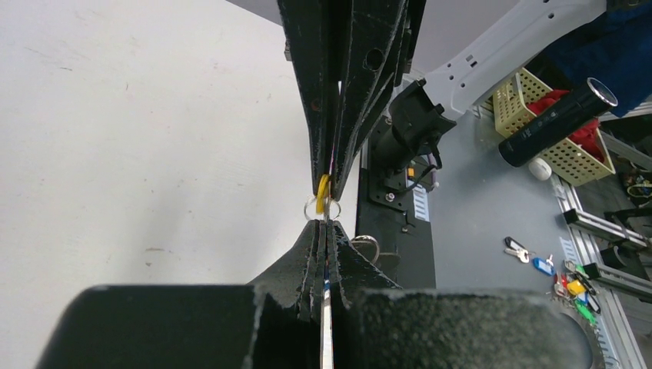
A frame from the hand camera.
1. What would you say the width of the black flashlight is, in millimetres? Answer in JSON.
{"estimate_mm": 67}
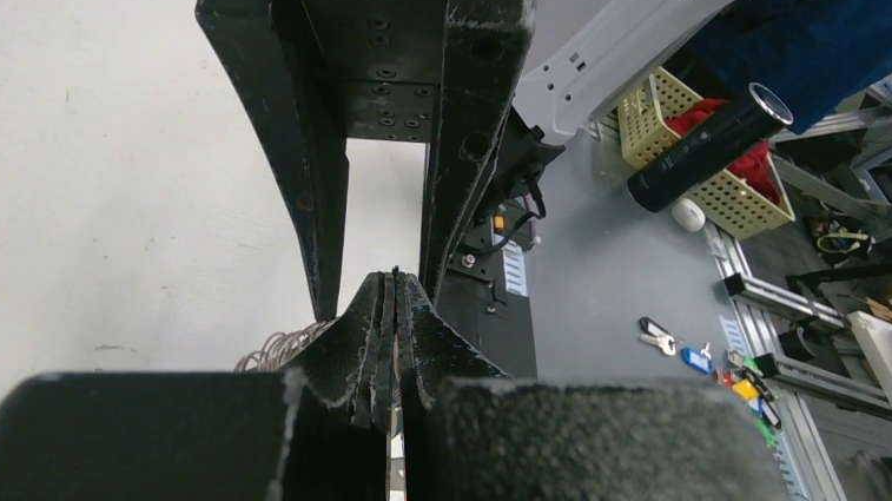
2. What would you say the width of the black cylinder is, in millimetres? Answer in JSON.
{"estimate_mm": 69}
